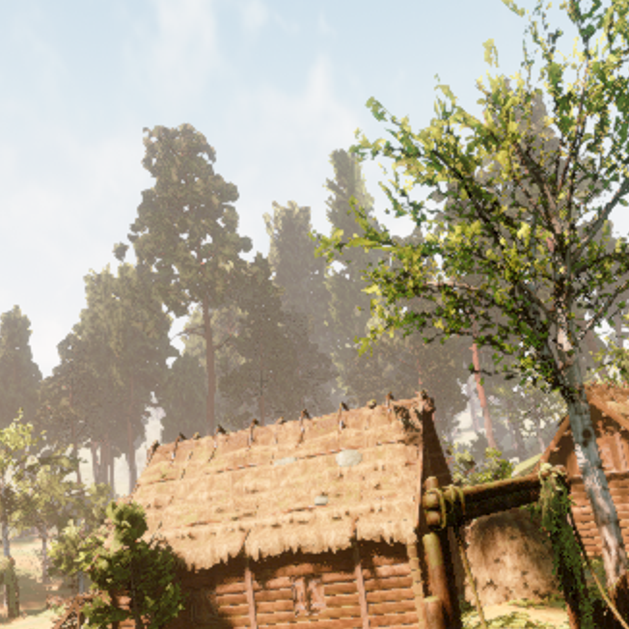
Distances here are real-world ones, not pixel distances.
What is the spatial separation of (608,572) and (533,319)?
6794 mm

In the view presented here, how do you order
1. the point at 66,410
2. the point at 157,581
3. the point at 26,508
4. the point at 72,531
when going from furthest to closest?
the point at 66,410, the point at 26,508, the point at 72,531, the point at 157,581

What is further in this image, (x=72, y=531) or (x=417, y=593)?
(x=72, y=531)

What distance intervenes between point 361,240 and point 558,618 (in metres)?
11.1

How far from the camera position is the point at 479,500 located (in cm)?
804

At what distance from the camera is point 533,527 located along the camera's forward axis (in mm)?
18587

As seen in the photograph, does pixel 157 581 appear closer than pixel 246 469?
Yes

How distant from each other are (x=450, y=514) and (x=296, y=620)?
48.7 feet

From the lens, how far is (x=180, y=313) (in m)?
75.5

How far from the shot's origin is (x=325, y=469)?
878 inches

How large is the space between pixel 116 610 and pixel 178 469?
726 centimetres

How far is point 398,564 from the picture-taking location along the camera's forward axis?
748 inches

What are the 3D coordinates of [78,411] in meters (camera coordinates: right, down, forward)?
(-27.34, 12.06, 74.09)

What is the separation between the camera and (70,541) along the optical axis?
36448mm

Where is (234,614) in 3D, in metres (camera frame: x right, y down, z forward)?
(-2.70, 10.50, 20.66)

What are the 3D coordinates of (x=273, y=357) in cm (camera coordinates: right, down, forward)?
(-490, 613, 7896)

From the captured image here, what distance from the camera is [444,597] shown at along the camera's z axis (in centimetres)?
709

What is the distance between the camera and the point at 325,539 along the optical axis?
1963 centimetres

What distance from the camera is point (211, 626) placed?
20.9 m

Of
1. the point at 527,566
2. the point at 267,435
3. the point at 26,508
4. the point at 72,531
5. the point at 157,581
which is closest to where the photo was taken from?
the point at 527,566

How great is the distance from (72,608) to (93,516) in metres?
34.8

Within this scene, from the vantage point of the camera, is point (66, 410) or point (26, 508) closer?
point (26, 508)

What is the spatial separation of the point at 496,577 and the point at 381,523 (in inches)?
155
